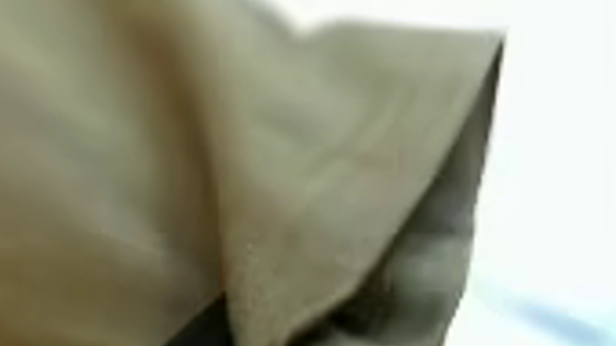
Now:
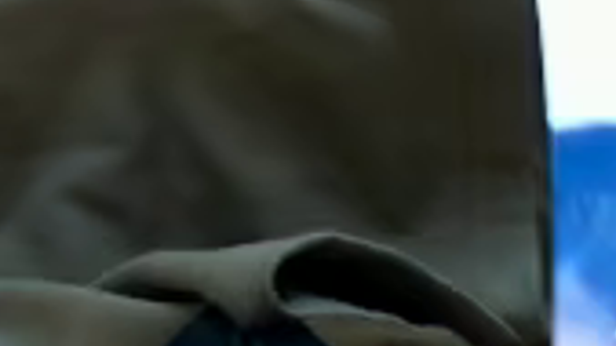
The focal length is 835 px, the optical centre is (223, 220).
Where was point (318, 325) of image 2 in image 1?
moved
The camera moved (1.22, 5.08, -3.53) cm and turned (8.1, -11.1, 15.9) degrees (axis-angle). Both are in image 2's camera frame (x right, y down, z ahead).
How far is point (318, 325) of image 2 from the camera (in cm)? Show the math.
Match in image 1: it moved, so can't triangulate
Estimated depth ≈ 13.4 cm
